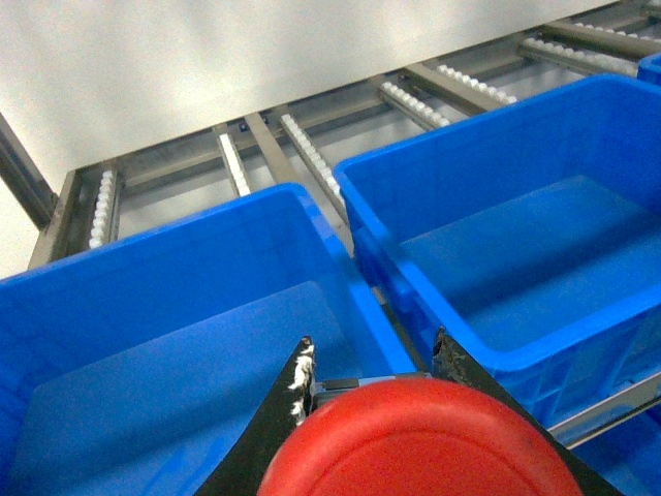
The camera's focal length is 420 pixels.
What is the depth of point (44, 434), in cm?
48.1
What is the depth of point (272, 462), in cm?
6.4
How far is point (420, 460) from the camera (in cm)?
6.2
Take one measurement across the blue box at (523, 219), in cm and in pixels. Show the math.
Physical size: about 35.5 cm
Edges: (488, 113), (587, 406)
Size in the image = sqrt((587 - 488)^2 + (406 - 113)^2) = 309 px
